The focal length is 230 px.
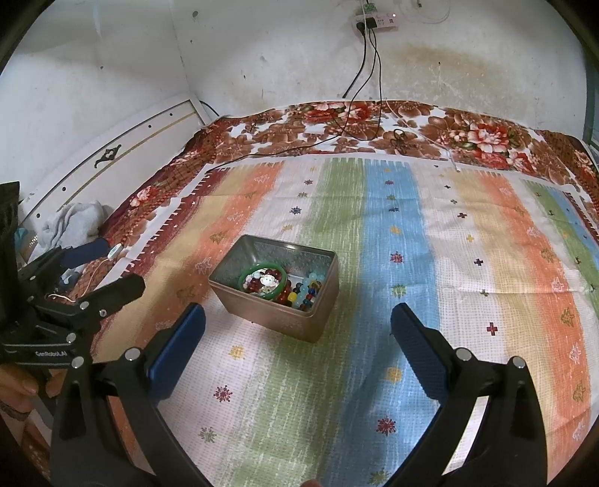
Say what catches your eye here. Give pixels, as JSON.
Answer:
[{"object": "bead bracelet", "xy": [308, 288]}, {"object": "green bangle", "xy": [261, 281]}]

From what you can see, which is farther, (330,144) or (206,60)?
(206,60)

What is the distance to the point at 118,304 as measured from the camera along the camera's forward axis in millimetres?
107

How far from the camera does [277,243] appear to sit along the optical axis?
12.18 inches

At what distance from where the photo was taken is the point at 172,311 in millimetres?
320

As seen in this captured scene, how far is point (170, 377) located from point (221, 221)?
0.444 metres

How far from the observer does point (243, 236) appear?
327mm

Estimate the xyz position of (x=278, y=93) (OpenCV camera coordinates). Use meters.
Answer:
(-0.101, -0.702, 0.918)

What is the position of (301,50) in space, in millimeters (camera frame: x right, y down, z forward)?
(6, -827, 735)

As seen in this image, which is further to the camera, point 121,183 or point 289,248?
point 121,183

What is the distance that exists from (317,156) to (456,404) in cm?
66.0

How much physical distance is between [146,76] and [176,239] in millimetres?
971

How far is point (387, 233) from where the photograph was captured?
0.367 meters

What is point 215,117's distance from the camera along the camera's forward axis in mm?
1089

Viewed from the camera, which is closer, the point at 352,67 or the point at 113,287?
the point at 113,287

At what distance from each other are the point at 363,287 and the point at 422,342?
242mm

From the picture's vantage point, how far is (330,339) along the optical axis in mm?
260

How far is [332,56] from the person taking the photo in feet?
2.366
